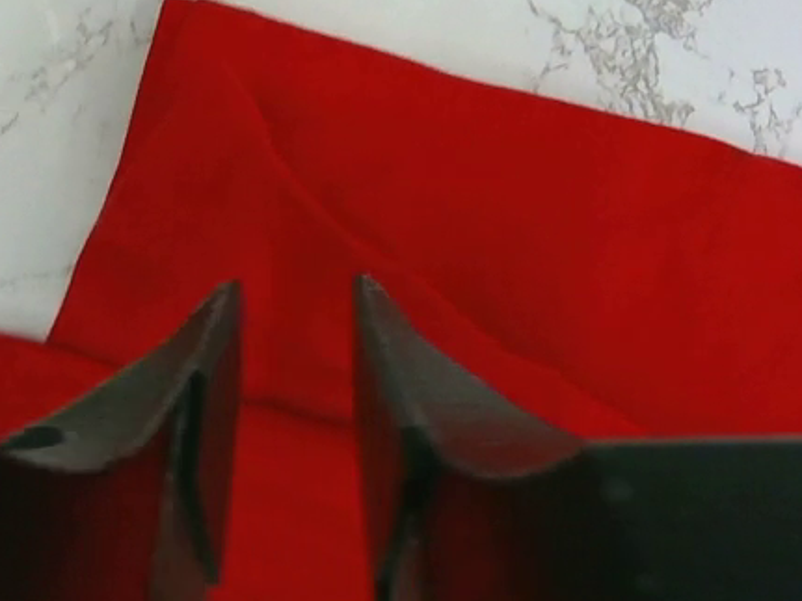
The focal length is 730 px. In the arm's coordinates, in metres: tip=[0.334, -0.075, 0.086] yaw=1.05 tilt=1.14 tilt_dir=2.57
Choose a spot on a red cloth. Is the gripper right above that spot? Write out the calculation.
Red cloth: at (641, 278)
Going straight down, the gripper lands at: (272, 334)
Offset right in the picture ≈ 0.116 m
Offset up in the picture ≈ 0.018 m
Picture right, in the arm's axes = (cos(yaw), sin(yaw)) = (cos(1.05), sin(1.05)) = (0.498, 0.867)
Picture up, in the arm's axes = (-sin(yaw), cos(yaw)) = (-0.867, 0.498)
Move = offset right × picture right + offset up × picture up = 0.116 × (0.498, 0.867) + 0.018 × (-0.867, 0.498) = (0.042, 0.110) m
Goal = tip + move = (0.334, -0.075) + (0.042, 0.110) = (0.376, 0.035) m
Distance to move = √(0.042² + 0.110²) = 0.118 m
Lined up (within 0.02 m)? 0.118 ≥ 0.02, so no
